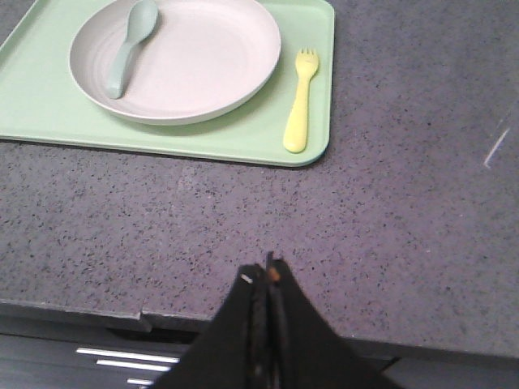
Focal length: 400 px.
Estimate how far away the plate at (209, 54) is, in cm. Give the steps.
Physical size ~ 21.5 cm
Opposite edges: (69, 62), (276, 62)
Apparent size = 276 - 69 = 207 px
Distance = focal length * physical size / apparent size = 400 * 21.5 / 207 = 41.5 cm
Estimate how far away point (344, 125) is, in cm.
39.9
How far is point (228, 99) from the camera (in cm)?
41.9
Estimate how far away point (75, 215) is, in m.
0.345
